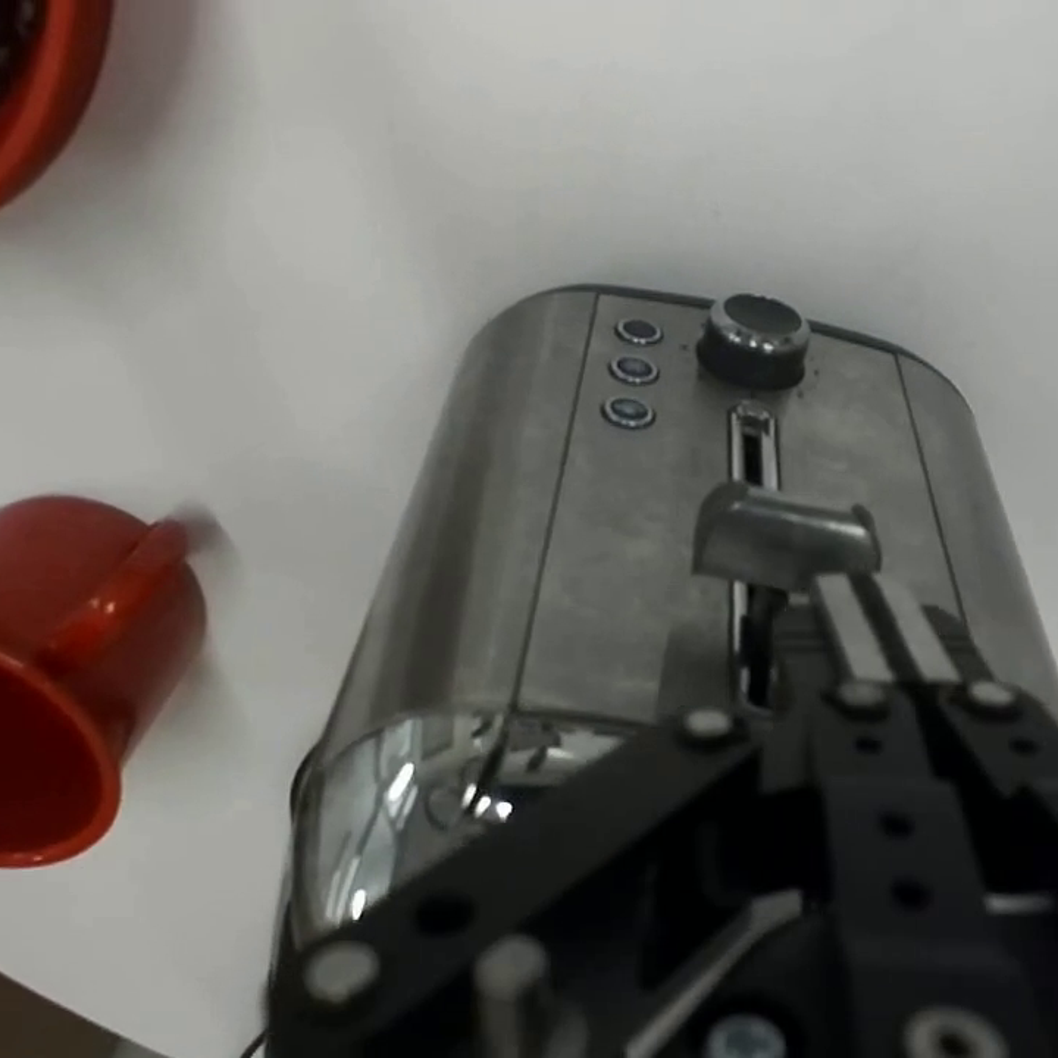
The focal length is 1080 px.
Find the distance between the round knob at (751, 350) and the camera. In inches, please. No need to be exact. 10
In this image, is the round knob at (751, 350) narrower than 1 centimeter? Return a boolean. false
